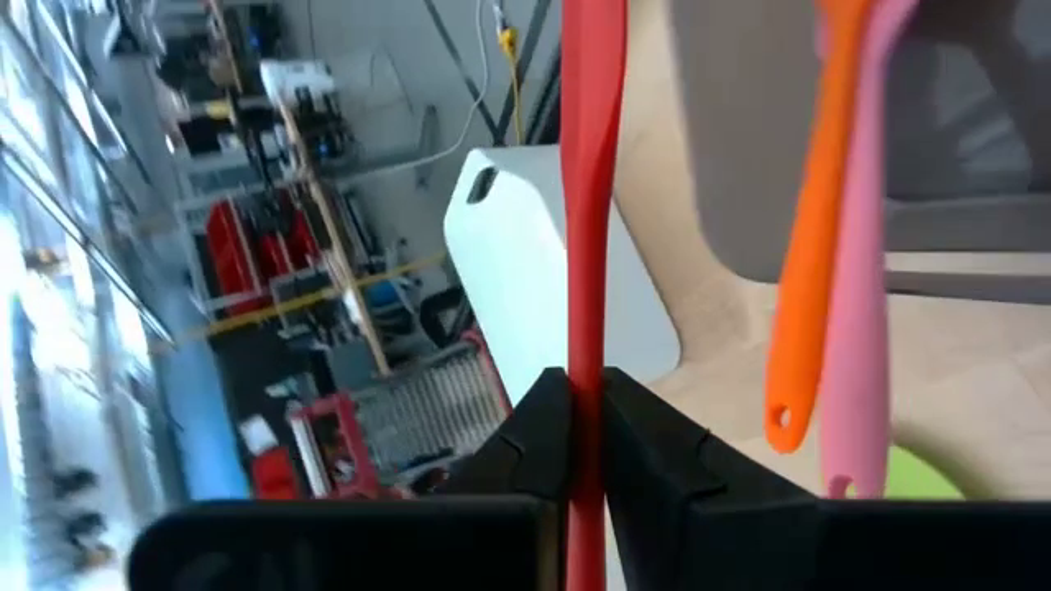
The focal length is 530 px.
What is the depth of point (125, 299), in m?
3.926
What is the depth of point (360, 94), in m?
4.118
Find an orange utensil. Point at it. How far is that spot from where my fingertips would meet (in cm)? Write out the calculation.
Where the fingertips would meet: at (578, 390), depth ≈ 10.9 cm
Orange utensil: at (820, 214), depth ≈ 15.5 cm
Ahead = object depth - fingertip depth = 15.5 - 10.9 = 4.6 cm
Right of the fingertips ≈ 7.5 cm
Down from the fingertips ≈ -4.4 cm
Distance = √(ahead² + right² + down²) = √(4.6² + 7.5² + (-4.4)²) = 9.8 cm
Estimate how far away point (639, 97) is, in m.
0.323
